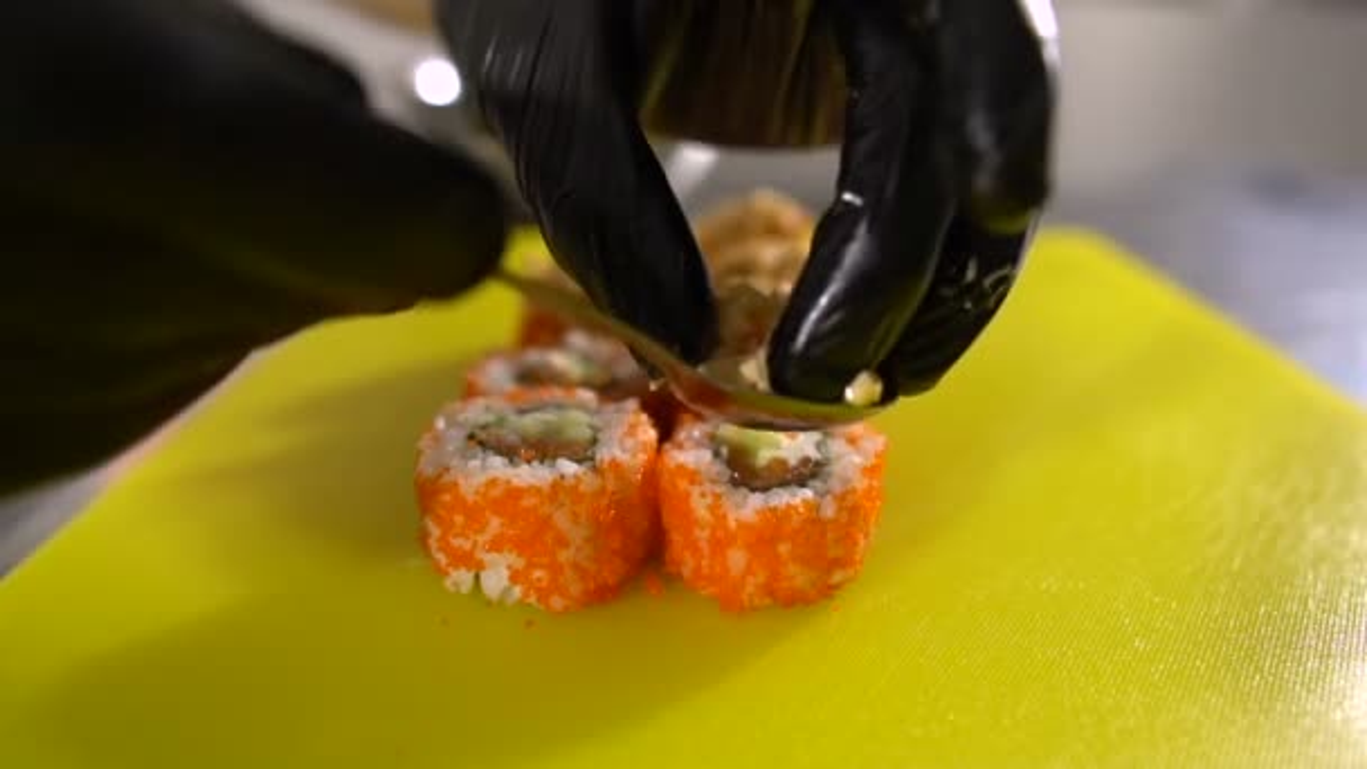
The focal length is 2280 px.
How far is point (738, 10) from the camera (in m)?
0.439
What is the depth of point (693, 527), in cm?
42.3
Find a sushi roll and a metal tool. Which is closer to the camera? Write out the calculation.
Sushi roll: at (538, 495), depth ~ 41.8 cm
Metal tool: at (711, 376), depth ~ 37.8 cm
Comparison: 37.8 < 41.8
Answer: metal tool
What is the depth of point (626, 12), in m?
0.410
